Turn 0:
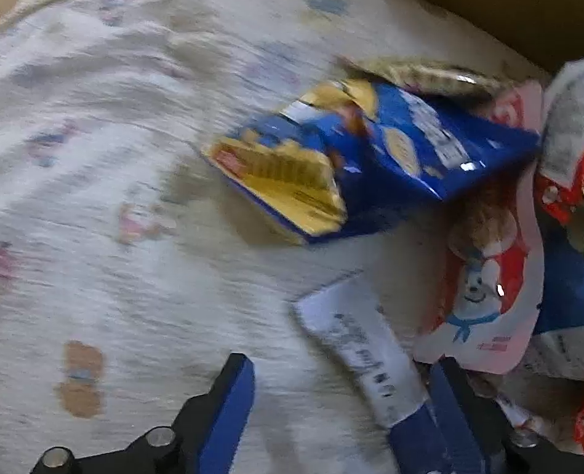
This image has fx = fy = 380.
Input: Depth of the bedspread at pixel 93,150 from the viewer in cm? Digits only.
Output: 14.7
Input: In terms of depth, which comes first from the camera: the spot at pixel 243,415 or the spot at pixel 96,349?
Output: spot at pixel 243,415
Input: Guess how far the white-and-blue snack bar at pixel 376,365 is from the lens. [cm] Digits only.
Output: 12.9
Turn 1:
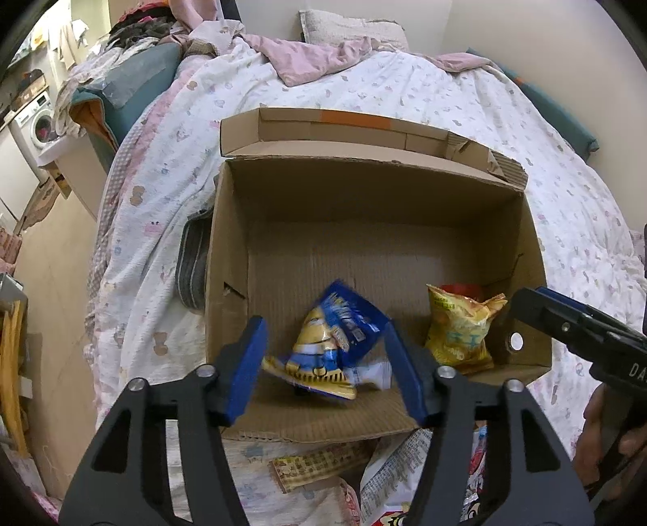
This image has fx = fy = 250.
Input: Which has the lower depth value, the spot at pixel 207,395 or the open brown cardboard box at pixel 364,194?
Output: spot at pixel 207,395
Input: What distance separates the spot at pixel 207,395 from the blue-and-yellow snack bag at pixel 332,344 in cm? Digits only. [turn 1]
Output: 12.8
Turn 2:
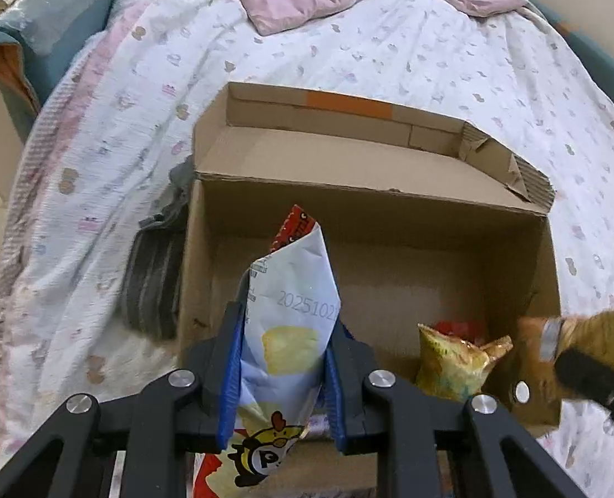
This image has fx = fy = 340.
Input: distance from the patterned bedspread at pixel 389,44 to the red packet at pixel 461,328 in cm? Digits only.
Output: 55.0
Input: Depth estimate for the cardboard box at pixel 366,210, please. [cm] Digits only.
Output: 23.8
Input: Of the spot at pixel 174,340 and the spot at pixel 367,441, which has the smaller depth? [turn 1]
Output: spot at pixel 367,441
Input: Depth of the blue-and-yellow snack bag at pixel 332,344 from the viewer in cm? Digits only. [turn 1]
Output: 18.3
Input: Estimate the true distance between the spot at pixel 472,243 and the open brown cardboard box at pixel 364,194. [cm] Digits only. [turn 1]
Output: 17.0
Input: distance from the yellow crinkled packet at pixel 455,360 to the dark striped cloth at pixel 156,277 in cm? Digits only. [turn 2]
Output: 24.6
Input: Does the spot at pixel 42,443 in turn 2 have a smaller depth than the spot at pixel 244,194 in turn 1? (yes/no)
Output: Yes.
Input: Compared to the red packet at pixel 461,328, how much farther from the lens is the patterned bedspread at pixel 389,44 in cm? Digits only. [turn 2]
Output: 27.6
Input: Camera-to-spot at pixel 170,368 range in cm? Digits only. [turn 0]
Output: 12.8
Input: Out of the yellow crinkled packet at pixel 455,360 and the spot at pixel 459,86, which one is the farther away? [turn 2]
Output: spot at pixel 459,86
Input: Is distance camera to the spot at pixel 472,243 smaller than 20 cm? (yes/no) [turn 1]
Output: No.
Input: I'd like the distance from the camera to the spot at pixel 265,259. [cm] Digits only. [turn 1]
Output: 24.3
